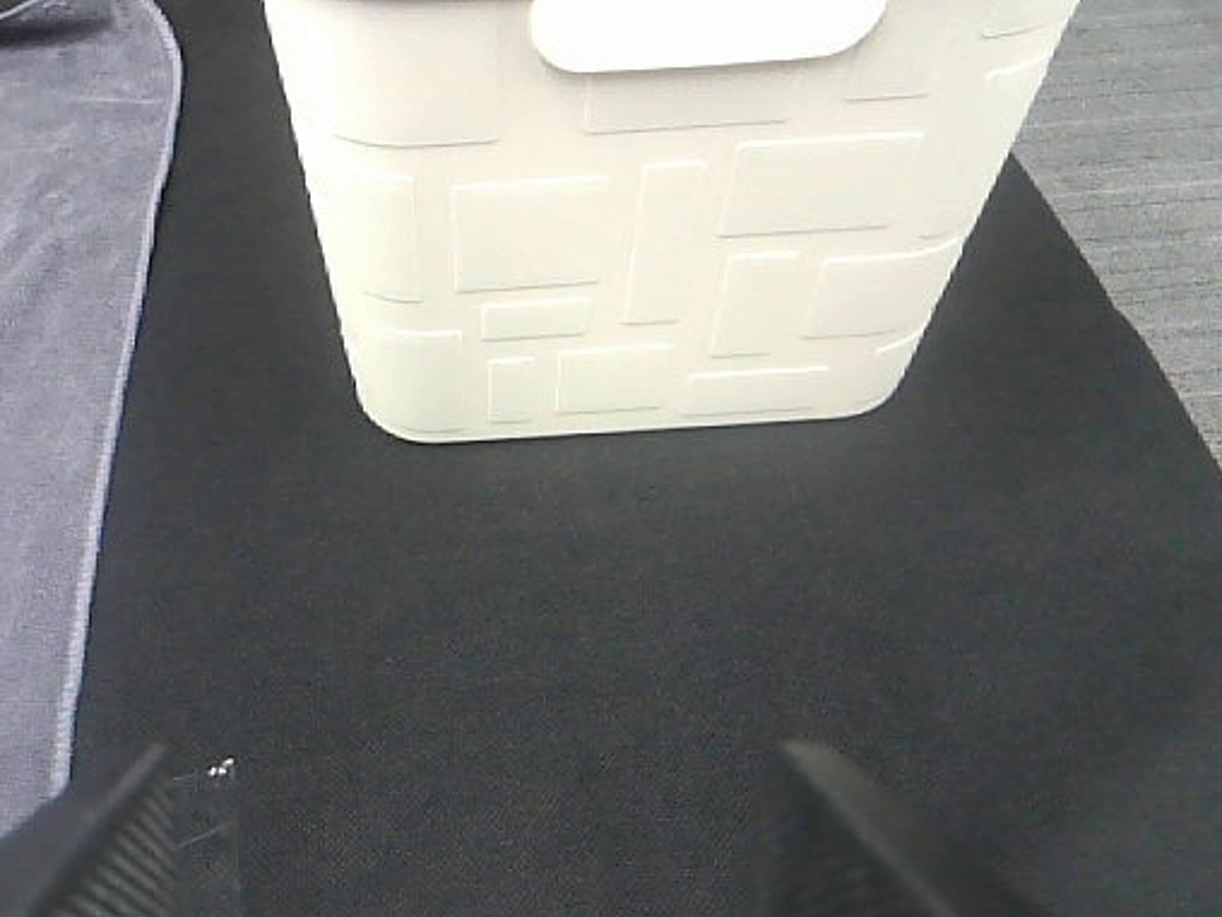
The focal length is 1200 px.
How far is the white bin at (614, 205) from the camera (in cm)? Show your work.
Actual size: about 20.7 cm
Edge pixels: (316, 211), (977, 211)
Size in the image = 977 - 316 = 661 px
Distance = focal length * actual size / size in the image = 1200 * 20.7 / 661 = 37.6 cm
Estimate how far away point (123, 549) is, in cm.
43.4
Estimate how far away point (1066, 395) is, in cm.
47.4
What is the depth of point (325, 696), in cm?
39.7
